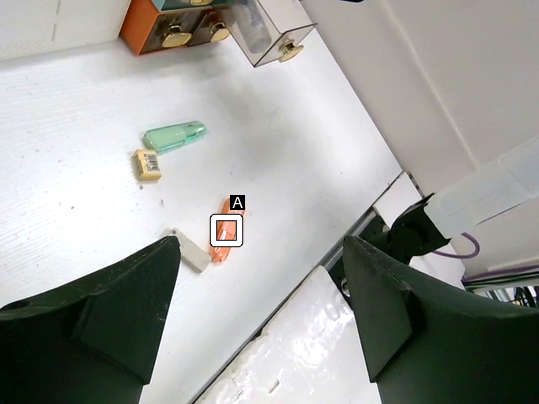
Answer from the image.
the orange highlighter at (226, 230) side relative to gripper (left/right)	left
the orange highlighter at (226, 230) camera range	393mm
